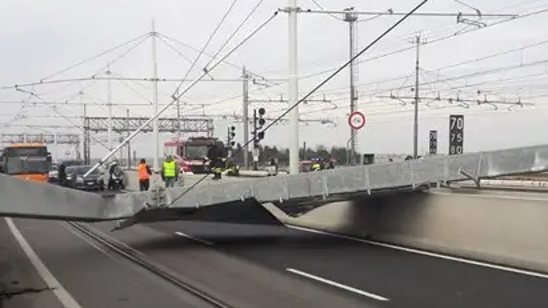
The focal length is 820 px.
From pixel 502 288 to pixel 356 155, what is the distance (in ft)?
113

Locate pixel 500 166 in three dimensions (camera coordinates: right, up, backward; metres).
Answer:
(4.57, -0.26, -16.94)

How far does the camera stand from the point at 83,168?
54.8 metres

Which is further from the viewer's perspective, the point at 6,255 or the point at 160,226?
the point at 160,226

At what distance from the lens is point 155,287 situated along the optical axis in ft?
39.0

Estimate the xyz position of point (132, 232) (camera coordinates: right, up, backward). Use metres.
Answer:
(-3.58, -1.99, -20.58)

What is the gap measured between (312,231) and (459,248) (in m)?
5.64

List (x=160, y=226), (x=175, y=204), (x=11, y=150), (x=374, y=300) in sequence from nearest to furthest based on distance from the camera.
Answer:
(x=374, y=300)
(x=175, y=204)
(x=160, y=226)
(x=11, y=150)

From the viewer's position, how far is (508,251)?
1416 centimetres

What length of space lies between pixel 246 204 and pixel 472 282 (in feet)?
21.0

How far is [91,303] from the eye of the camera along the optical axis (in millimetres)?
10649

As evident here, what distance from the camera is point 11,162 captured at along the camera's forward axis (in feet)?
137

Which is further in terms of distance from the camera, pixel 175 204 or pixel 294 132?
pixel 294 132

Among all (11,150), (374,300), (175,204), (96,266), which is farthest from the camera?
(11,150)

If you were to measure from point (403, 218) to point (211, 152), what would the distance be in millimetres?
23171

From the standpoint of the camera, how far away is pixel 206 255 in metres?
15.8

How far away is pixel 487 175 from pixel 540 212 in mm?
3394

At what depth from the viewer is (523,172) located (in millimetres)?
16836

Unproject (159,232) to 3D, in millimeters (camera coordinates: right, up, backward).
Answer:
(-2905, -1991, -20590)

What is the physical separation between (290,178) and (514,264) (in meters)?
4.76

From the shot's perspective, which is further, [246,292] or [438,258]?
[438,258]

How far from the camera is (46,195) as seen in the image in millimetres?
15103

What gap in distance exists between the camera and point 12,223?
2499cm
